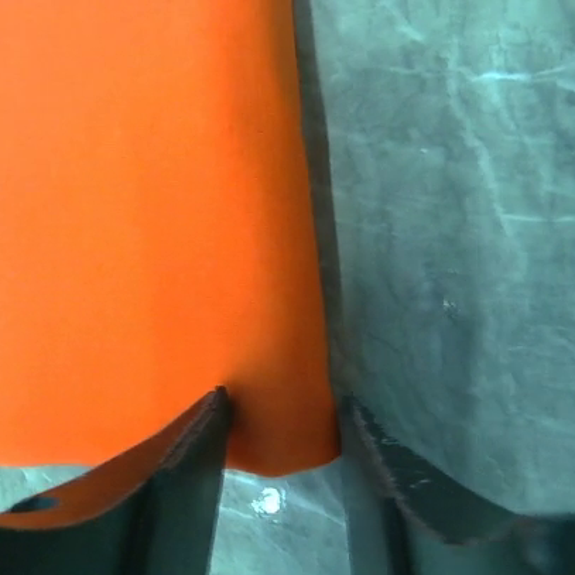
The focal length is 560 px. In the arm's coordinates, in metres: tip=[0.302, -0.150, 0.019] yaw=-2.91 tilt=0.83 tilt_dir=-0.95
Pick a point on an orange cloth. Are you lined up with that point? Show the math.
Orange cloth: at (86, 253)
Going straight down, the gripper lands at: (291, 404)
Offset right in the picture ≈ -0.068 m
Offset up in the picture ≈ 0.042 m
Picture right, in the arm's axes = (cos(yaw), sin(yaw)) = (cos(-2.91), sin(-2.91)) = (-0.973, -0.230)
Picture up, in the arm's axes = (-sin(yaw), cos(yaw)) = (0.230, -0.973)
Move = offset right × picture right + offset up × picture up = -0.068 × (-0.973, -0.230) + 0.042 × (0.230, -0.973) = (0.076, -0.025) m
Target = tip + move = (0.302, -0.150) + (0.076, -0.025) = (0.378, -0.175) m
Length of the move = √(0.076² + (-0.025)²) = 0.080 m
Lined up (within 0.02 m)? 0.080 ≥ 0.02, so no
